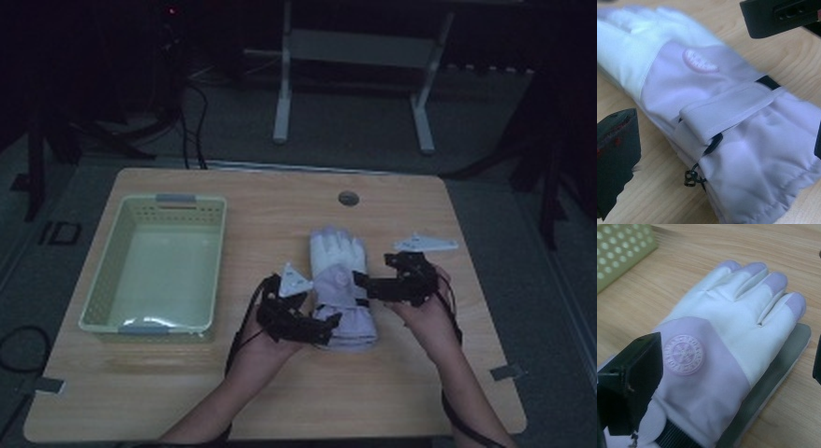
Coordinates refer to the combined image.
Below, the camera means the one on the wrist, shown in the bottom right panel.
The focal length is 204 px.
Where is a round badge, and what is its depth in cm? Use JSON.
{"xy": [682, 354], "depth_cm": 14.1}
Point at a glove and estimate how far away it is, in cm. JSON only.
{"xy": [726, 331], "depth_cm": 15.5}
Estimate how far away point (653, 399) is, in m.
0.125
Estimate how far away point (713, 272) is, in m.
0.205
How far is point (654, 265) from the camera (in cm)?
33.7
